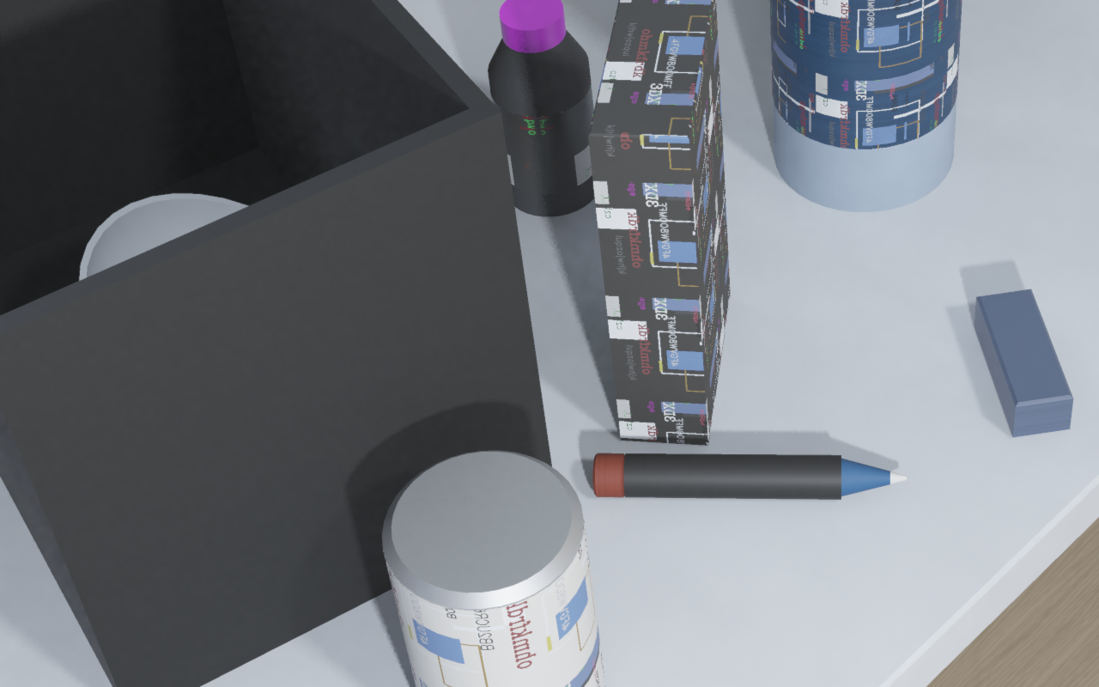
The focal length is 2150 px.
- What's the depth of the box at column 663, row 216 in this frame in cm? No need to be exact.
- about 84 cm
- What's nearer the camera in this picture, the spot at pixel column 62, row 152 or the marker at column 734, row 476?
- the marker at column 734, row 476
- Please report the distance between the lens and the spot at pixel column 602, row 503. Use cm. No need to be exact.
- about 92 cm
